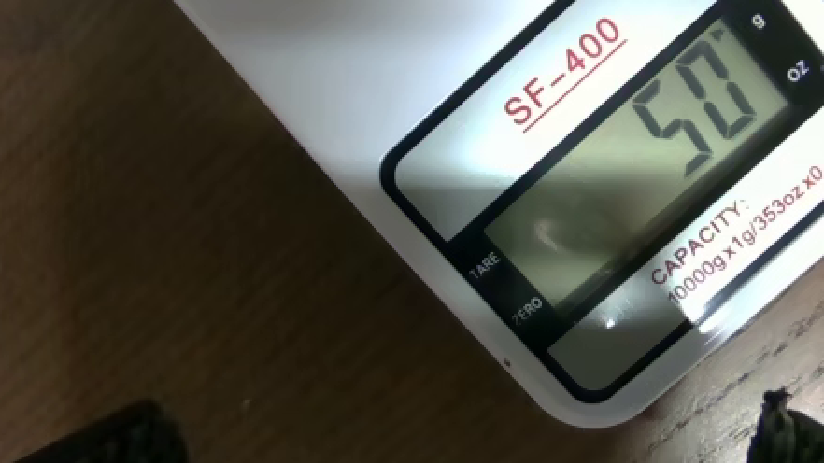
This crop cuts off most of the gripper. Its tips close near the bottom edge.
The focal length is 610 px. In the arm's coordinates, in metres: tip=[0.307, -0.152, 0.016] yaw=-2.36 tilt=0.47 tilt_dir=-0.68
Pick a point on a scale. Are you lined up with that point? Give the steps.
Scale: pixel (617, 92)
Where the gripper would land: (473, 401)
Gap right in the picture ≈ 0.024 m
Gap up in the picture ≈ 0.057 m
Picture right, in the arm's axes = (cos(yaw), sin(yaw)) = (cos(-2.36), sin(-2.36)) = (-0.710, -0.704)
Picture up, in the arm's axes = (-sin(yaw), cos(yaw)) = (0.704, -0.710)
Move = gap right × picture right + gap up × picture up = 0.024 × (-0.710, -0.704) + 0.057 × (0.704, -0.710) = (0.023, -0.057) m
New position = tip + move = (0.307, -0.152) + (0.023, -0.057) = (0.330, -0.209) m
Length of the move = √(0.023² + (-0.057)²) = 0.061 m
Lined up (within 0.02 m)? 0.061 ≥ 0.02, so no
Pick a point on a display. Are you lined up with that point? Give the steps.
Display: pixel (645, 165)
Where the gripper would land: (473, 401)
Gap right in the picture ≈ 0.029 m
Gap up in the picture ≈ 0.045 m
Picture right, in the arm's axes = (cos(yaw), sin(yaw)) = (cos(-2.36), sin(-2.36)) = (-0.710, -0.704)
Picture up, in the arm's axes = (-sin(yaw), cos(yaw)) = (0.704, -0.710)
Move = gap right × picture right + gap up × picture up = 0.029 × (-0.710, -0.704) + 0.045 × (0.704, -0.710) = (0.011, -0.052) m
New position = tip + move = (0.307, -0.152) + (0.011, -0.052) = (0.318, -0.204) m
Length of the move = √(0.011² + (-0.052)²) = 0.053 m
Lined up (within 0.02 m)? 0.053 ≥ 0.02, so no
